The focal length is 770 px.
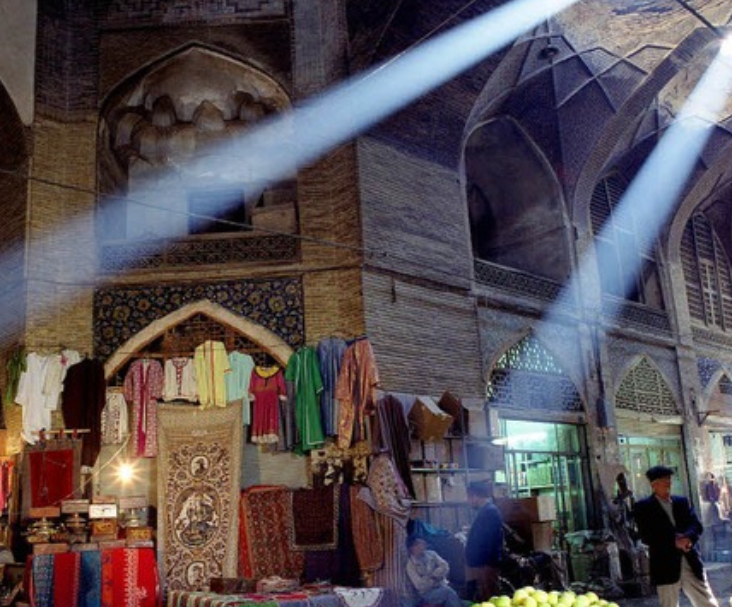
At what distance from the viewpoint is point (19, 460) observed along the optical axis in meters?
9.64

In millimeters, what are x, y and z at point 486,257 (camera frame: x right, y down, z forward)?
(2399, -904, 15415)

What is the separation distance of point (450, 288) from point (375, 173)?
2053 millimetres

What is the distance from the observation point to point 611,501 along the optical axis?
1297 cm

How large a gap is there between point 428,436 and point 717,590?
5.08m

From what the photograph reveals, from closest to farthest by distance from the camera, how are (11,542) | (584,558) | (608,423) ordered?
1. (11,542)
2. (584,558)
3. (608,423)

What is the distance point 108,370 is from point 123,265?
4.99 feet

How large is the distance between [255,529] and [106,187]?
5698 mm

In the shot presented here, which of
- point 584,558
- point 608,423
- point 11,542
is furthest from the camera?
point 608,423

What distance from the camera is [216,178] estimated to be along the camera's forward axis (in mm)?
12419

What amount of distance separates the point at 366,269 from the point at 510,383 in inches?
145

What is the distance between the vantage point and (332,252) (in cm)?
1069

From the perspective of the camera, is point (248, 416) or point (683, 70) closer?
point (248, 416)

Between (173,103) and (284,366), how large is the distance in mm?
4678

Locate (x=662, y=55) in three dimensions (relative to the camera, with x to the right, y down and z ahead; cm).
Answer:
(552, -459, 1475)

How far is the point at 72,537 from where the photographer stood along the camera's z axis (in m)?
8.11

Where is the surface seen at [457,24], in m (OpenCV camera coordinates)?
(1.39, -4.22, 12.01)

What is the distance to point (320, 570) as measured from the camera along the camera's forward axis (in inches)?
347

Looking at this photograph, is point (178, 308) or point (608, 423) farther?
point (608, 423)

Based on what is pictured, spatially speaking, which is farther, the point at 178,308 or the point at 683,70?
the point at 683,70

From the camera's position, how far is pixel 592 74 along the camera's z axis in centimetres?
1487

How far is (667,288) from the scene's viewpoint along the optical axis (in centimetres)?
1695

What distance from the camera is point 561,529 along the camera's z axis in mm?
12719
